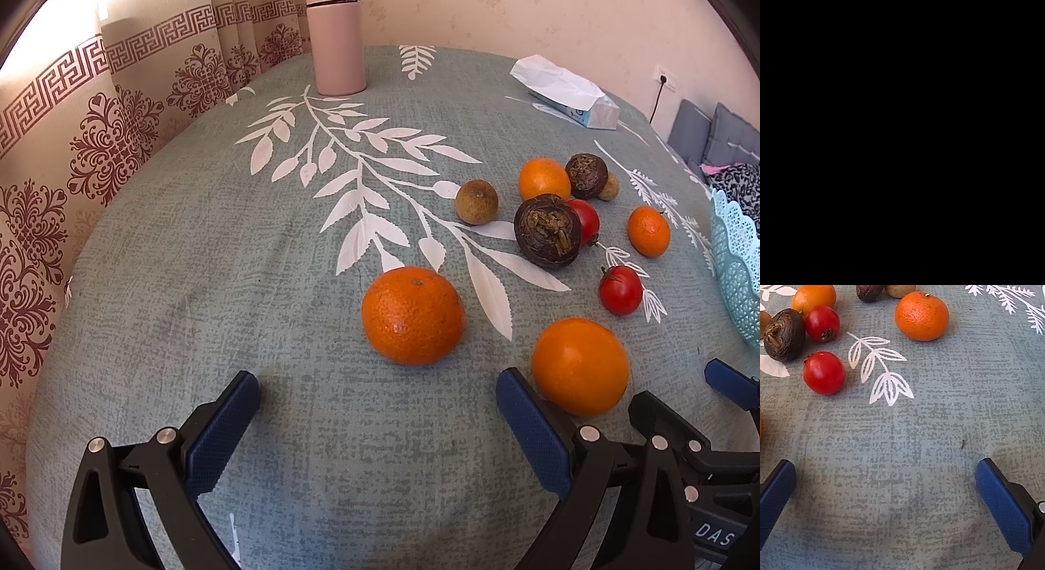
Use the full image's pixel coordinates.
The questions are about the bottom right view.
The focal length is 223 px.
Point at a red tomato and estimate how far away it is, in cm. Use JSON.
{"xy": [823, 373], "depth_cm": 12.9}
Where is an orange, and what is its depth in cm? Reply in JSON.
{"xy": [922, 316], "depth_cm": 14.2}
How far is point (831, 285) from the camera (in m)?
0.174
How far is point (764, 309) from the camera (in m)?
0.208
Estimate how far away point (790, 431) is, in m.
0.129
